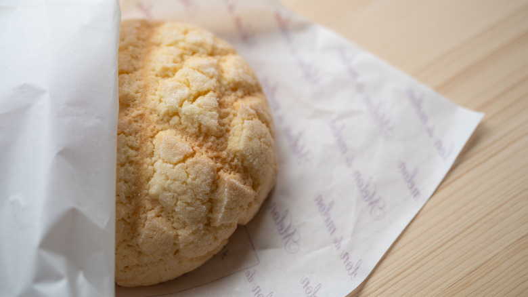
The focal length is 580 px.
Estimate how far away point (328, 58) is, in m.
0.29
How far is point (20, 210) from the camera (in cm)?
20.6
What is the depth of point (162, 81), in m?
0.24
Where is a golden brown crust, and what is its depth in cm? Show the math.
Pixel: (185, 148)
Endpoints: (174, 276), (195, 26)
Size in the image = sqrt((195 - 174)^2 + (276 - 26)^2) = 251 px
True size: about 10.0 cm
Distance = focal length * true size / size in the image = 580 * 10.0 / 251 = 23.1 cm
